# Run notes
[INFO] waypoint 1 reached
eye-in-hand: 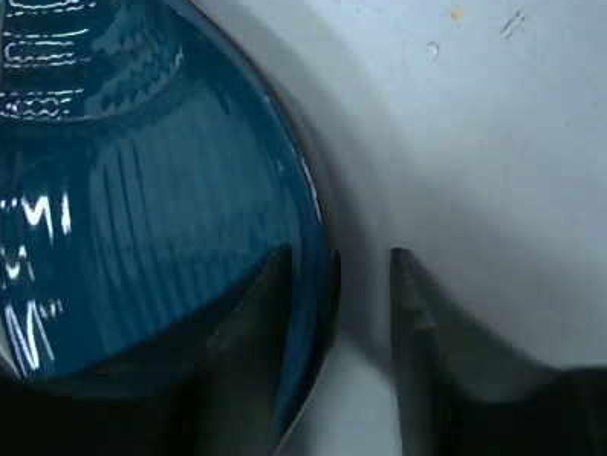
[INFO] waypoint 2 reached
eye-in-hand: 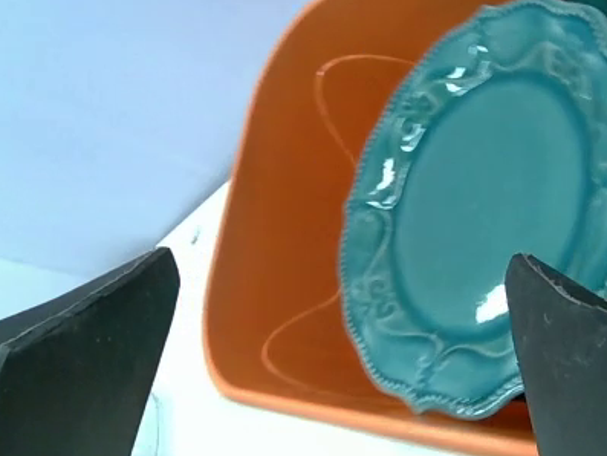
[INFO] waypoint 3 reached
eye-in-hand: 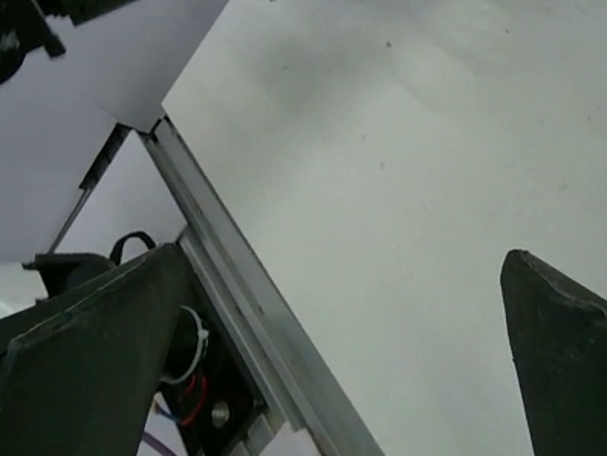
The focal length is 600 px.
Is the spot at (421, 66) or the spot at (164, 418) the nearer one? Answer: the spot at (421, 66)
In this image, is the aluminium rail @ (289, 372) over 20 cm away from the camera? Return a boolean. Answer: true
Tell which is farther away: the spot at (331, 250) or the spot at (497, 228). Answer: the spot at (331, 250)
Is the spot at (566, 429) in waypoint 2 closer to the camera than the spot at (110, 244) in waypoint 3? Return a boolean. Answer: true
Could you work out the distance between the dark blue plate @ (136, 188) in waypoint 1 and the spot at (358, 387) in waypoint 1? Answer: approximately 8.6 cm
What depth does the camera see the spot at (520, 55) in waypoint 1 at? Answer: approximately 12.0 cm
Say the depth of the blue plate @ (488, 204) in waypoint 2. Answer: approximately 28.4 cm
